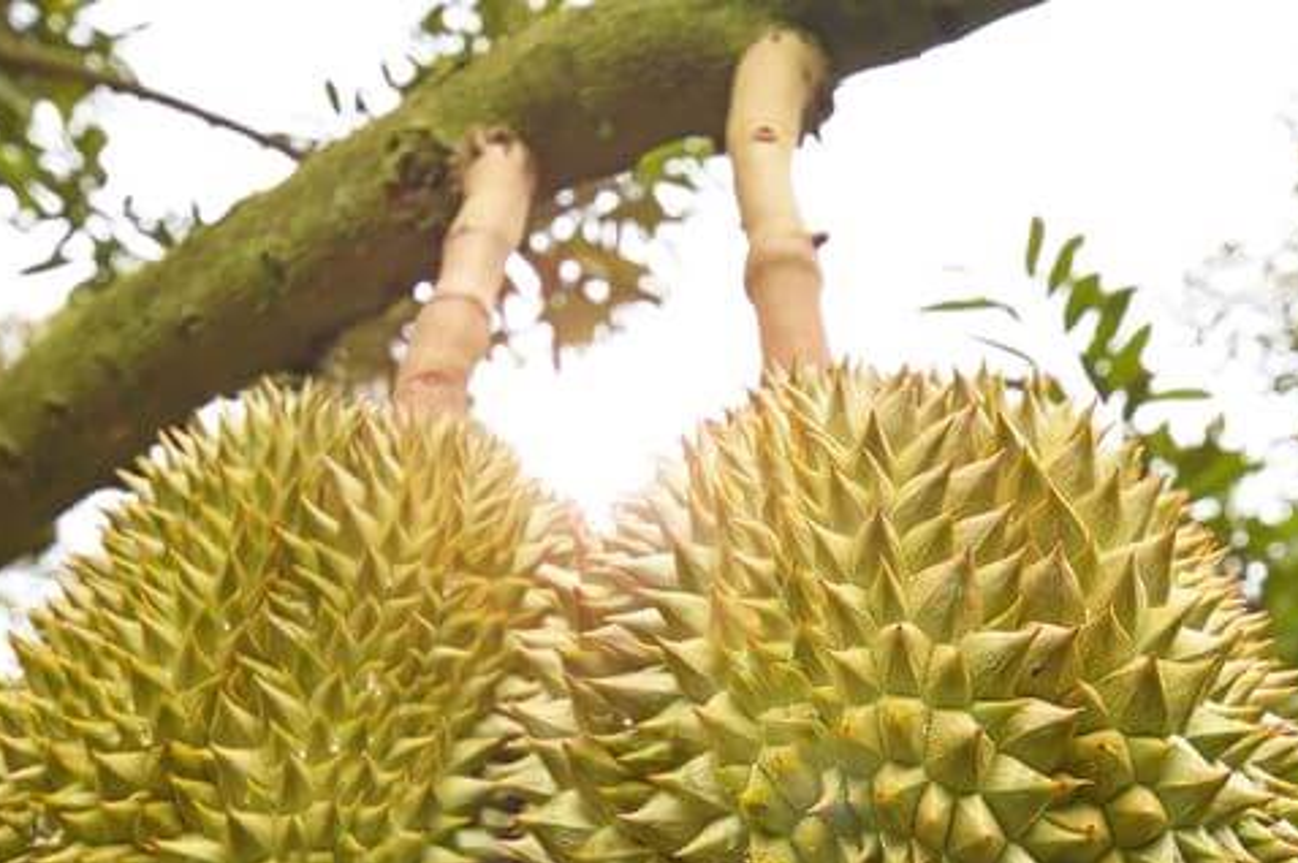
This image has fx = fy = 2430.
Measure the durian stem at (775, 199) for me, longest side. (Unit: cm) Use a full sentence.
The true length of the durian stem at (775, 199), not its pixel size, is 9.9 cm.
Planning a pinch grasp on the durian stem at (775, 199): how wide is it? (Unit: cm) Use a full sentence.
From the image, the width of the durian stem at (775, 199) is estimated at 1.9 cm.
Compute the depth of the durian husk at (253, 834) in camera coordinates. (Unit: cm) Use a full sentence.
From the look of it, the durian husk at (253, 834) is 67.9 cm from the camera.
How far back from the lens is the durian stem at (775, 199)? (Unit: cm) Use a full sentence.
The z-distance from the camera to the durian stem at (775, 199) is 71.7 cm.
